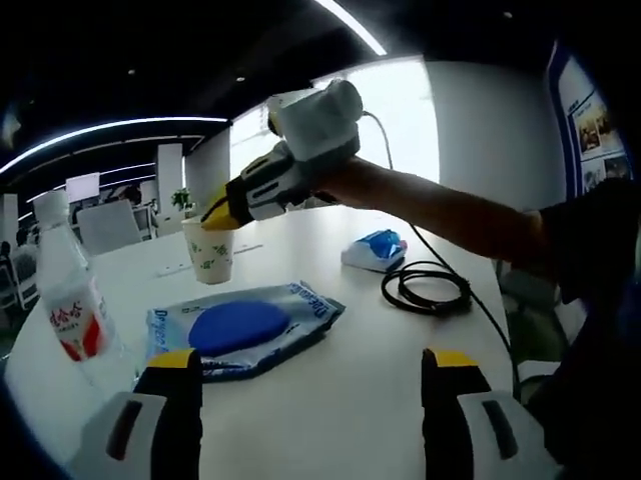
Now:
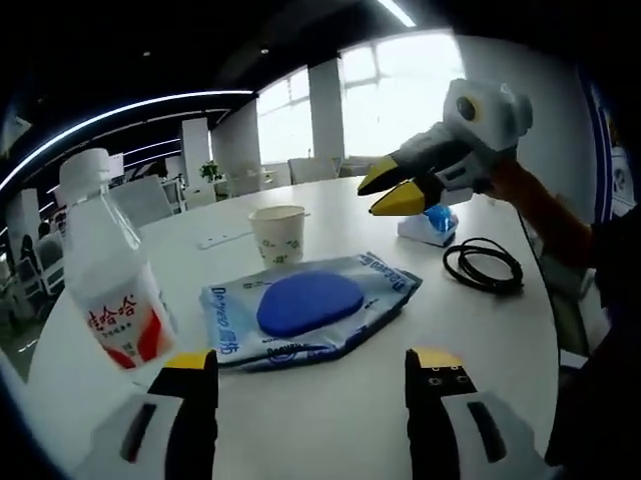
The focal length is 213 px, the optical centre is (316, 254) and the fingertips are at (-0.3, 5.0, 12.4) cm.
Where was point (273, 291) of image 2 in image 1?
[206, 315]
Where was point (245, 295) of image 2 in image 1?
[183, 318]
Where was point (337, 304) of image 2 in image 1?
[260, 328]
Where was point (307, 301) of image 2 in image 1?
[234, 325]
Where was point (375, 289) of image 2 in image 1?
[298, 315]
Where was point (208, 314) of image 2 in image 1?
[150, 333]
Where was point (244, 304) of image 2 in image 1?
[181, 326]
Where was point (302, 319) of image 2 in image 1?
[227, 341]
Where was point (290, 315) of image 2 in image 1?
[217, 337]
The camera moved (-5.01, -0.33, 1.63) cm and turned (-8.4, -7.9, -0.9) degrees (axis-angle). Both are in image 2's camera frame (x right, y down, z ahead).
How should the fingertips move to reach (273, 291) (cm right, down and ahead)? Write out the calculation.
In image 1: (206, 315)
Lens distortion: too large to triangulate
Depth by eye ≈ 21.6 cm
Right of the camera ≈ -4.4 cm
Down from the camera ≈ 3.9 cm
Offset = (right, down, depth) - fingertips = (-4.4, 3.9, 21.6) - (-0.3, 5.0, 12.4) = (-4.1, -1.1, 9.2) cm
Would the fingertips close on that exact spot? no
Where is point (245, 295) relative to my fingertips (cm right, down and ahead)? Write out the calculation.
In image 1: (183, 318)
Lens distortion: too large to triangulate
Depth by eye ≈ 21.4 cm
Right of the camera ≈ -7.5 cm
Down from the camera ≈ 4.4 cm
Offset = (right, down, depth) - fingertips = (-7.5, 4.4, 21.4) - (-0.3, 5.0, 12.4) = (-7.2, -0.6, 9.0) cm
Would the fingertips close on that exact spot? no
